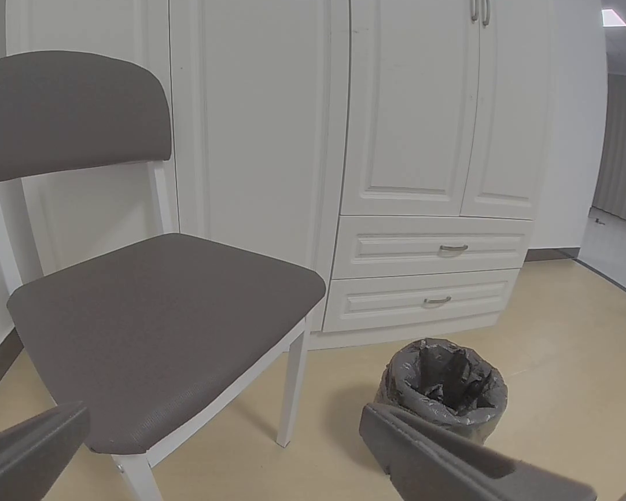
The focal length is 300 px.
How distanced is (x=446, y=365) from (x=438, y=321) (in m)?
0.43

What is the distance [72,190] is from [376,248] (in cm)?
79.9

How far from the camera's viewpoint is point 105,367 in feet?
0.73

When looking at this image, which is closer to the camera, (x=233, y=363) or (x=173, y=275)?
(x=233, y=363)

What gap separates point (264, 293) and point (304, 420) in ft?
1.53

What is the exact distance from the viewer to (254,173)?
2.199 feet

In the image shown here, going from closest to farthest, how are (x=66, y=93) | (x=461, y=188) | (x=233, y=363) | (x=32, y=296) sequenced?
(x=233, y=363), (x=32, y=296), (x=66, y=93), (x=461, y=188)

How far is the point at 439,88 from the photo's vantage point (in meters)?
0.73

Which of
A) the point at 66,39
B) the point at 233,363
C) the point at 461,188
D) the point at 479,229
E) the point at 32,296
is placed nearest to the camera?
the point at 233,363

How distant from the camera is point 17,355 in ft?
2.00

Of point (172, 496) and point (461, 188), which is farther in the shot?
point (461, 188)

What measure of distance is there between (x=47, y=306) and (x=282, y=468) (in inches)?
22.24

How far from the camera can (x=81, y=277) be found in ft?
1.20

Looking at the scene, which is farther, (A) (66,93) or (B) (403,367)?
(B) (403,367)

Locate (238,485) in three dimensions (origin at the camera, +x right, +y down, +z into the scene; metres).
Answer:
(-0.124, 0.482, 0.498)

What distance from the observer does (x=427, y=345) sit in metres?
0.65

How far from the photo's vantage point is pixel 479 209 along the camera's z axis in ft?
3.00

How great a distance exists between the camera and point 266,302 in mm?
379

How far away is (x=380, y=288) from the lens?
0.91 meters

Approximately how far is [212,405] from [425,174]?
0.77m

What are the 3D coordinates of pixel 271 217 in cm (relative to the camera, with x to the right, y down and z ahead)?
(-9.9, -8.0, 72.4)

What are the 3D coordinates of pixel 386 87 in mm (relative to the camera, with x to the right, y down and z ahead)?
(191, -386, 686)

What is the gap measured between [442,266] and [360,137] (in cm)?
49.2
